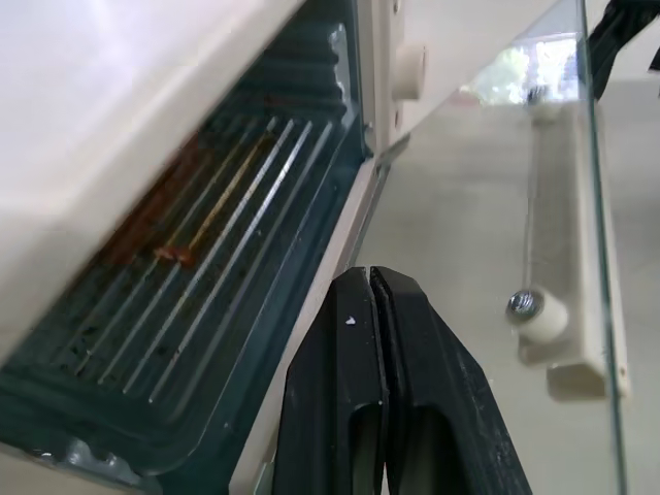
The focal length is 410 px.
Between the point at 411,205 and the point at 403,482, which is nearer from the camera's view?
the point at 403,482

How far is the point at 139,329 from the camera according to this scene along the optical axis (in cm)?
19.7

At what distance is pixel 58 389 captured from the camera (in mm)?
179

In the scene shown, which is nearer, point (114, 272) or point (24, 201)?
point (24, 201)

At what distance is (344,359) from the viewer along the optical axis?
0.216ft

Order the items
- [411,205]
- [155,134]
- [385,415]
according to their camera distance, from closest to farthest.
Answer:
[385,415] < [155,134] < [411,205]

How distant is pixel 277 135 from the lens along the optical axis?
26.9cm

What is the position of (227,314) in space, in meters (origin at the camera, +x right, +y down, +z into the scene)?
(-0.051, 0.032, 0.202)

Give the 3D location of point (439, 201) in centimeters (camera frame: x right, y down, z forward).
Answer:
(8.1, -3.5, 30.1)

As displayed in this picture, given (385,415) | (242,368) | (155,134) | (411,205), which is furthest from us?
(411,205)

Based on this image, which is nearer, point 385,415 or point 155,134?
point 385,415

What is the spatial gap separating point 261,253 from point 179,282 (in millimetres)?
45

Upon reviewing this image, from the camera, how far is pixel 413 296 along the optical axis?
0.077 metres

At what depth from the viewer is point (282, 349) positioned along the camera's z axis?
0.210m

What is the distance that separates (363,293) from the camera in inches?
3.16

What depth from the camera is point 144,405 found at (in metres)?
0.176

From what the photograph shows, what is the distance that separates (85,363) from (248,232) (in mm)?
101

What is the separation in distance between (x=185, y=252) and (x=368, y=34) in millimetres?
159

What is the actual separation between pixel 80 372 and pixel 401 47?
0.257 meters

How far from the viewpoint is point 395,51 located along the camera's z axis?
256 mm

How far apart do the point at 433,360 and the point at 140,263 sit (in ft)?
0.643

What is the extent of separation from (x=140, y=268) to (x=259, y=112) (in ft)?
0.439

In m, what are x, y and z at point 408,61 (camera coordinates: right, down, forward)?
(0.051, -0.121, 0.260)
